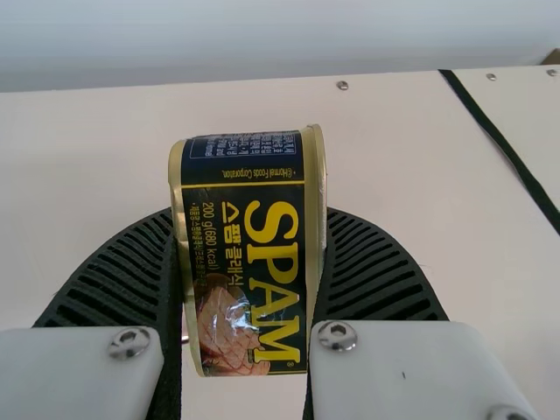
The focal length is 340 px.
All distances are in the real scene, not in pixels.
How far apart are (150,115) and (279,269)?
26.0 centimetres

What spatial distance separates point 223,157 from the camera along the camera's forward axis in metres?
0.107

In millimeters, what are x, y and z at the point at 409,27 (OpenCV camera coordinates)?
(170, -231, 442)

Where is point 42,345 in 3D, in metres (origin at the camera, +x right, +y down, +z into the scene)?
(-0.046, 0.027, 0.066)

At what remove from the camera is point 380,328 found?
0.227 ft

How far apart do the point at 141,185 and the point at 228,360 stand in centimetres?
20.1

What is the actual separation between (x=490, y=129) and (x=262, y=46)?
29.9 cm

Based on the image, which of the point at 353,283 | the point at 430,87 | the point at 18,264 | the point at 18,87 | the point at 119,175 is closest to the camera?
the point at 353,283

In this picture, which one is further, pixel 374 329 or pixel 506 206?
pixel 506 206

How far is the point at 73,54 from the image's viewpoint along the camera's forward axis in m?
0.330

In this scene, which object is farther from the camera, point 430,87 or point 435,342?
point 430,87

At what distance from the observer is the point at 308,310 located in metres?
0.115

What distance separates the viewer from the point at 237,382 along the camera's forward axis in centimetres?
22.7

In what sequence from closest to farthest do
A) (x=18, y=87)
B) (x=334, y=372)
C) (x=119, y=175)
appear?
(x=334, y=372) → (x=119, y=175) → (x=18, y=87)

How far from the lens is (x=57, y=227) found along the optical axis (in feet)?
0.814

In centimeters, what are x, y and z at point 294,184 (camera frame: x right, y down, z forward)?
(0.4, -0.6, 10.5)

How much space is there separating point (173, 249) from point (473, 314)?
286 mm

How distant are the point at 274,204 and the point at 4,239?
232mm

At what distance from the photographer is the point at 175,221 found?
108mm

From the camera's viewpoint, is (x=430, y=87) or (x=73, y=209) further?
(x=430, y=87)

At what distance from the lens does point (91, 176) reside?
27.4cm

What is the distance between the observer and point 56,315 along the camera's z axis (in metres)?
0.079

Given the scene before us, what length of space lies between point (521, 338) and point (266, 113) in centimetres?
31.3
